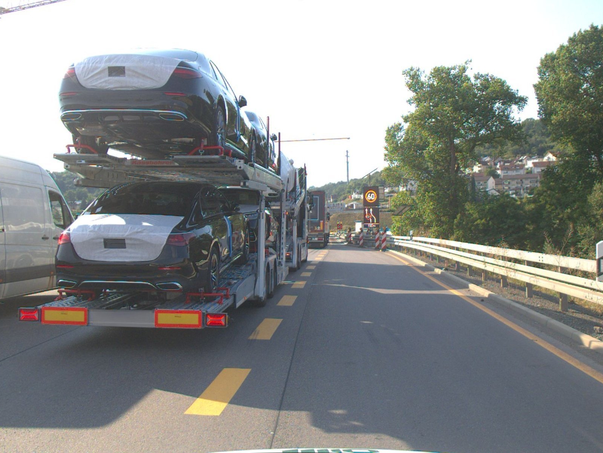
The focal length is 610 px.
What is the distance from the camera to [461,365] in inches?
262

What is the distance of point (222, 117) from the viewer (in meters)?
8.11

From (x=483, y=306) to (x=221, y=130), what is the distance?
20.0ft

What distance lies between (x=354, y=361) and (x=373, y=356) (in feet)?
0.99

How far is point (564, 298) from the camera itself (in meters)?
10.9

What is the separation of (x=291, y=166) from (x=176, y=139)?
13.6 metres

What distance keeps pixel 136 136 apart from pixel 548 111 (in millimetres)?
73042

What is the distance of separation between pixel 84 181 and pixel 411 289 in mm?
8231

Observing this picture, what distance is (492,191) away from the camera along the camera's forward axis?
80.1 metres

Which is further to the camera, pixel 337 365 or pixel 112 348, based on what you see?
pixel 112 348

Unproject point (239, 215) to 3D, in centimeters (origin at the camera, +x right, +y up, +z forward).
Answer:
(-124, 20, 1204)

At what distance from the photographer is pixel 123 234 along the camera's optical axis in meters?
6.70

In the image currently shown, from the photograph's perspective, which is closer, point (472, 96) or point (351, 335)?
point (351, 335)

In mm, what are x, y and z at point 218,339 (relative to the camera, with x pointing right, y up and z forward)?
(-1081, -1404, 7963)

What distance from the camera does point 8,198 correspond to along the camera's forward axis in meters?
9.95

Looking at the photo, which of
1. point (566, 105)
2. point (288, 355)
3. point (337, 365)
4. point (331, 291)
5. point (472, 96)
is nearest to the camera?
point (337, 365)

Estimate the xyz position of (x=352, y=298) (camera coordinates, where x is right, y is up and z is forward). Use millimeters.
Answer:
(1063, -1413, 12585)

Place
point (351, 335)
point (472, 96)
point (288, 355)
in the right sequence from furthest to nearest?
point (472, 96), point (351, 335), point (288, 355)

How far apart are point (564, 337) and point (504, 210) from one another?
237ft

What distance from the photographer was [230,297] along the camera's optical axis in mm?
8347

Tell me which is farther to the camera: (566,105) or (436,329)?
(566,105)

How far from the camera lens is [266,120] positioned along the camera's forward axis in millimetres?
11246

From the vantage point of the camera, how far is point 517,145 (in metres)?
78.2
